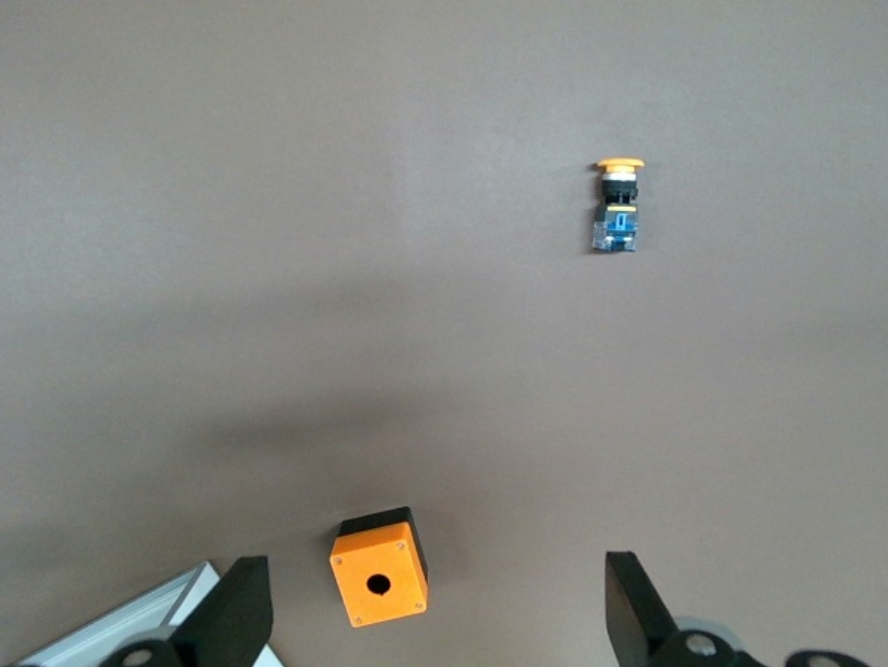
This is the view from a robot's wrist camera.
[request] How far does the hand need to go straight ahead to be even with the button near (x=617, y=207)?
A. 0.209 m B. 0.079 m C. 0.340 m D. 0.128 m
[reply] C.
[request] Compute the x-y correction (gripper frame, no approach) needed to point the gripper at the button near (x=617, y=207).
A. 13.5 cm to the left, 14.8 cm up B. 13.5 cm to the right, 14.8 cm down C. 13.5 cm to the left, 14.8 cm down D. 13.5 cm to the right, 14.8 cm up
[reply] D.
